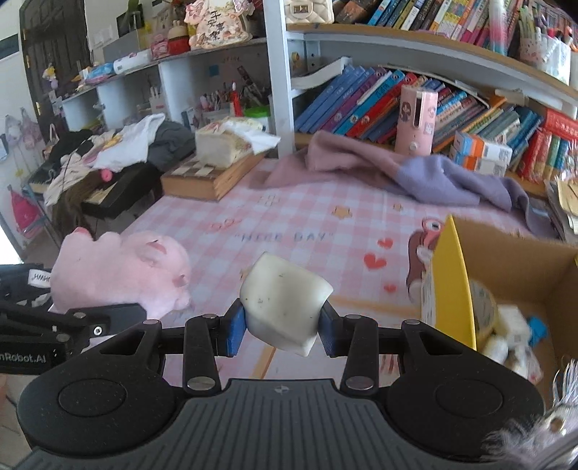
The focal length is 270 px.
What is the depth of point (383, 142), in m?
0.606
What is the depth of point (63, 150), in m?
0.686
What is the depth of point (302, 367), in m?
0.262
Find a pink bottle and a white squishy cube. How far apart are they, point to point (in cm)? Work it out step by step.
Pink bottle: pixel (416, 123), depth ≈ 46.6 cm
White squishy cube: pixel (284, 297), depth ≈ 13.2 cm
Difference in the image plane ≈ 38.7 cm
Depth difference = 46.6 - 13.2 = 33.4 cm
Straight-line distance = √(difference in the image plane² + depth difference²) = √(38.7² + 33.4²) = 51.1 cm
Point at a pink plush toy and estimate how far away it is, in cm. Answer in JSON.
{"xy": [145, 268], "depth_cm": 15.0}
